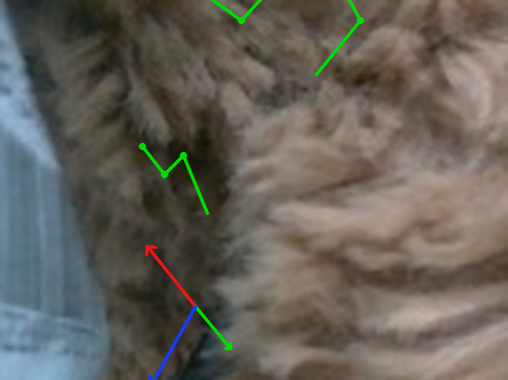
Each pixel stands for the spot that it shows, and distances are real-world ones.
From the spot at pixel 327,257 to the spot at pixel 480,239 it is 1.4cm.
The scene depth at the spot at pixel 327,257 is 7.2cm.
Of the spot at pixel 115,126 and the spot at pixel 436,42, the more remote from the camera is the spot at pixel 115,126.
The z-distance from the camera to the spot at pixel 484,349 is 6.3cm.
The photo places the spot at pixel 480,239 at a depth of 6.6cm.
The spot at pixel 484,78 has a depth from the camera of 7.4cm.
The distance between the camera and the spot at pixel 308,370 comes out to 6.8cm.
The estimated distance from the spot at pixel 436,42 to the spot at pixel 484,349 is 3.2cm.
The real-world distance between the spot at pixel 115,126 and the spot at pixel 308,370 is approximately 4.7cm.
